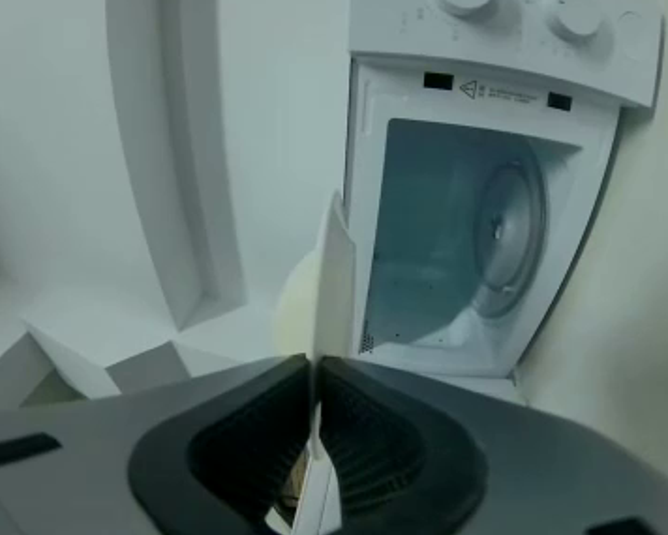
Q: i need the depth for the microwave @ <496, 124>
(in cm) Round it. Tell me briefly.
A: The microwave @ <496, 124> lies at roughly 19 cm from the camera.
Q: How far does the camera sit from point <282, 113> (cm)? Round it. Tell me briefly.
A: The distance from the camera to point <282, 113> is 52 cm.
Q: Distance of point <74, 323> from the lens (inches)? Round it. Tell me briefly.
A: The camera sees point <74, 323> at a depth of 29 in.
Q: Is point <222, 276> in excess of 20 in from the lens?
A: yes
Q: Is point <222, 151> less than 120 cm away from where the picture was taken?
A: yes
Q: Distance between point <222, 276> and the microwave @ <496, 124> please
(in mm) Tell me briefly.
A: The real-world distance between point <222, 276> and the microwave @ <496, 124> is approximately 803 mm.
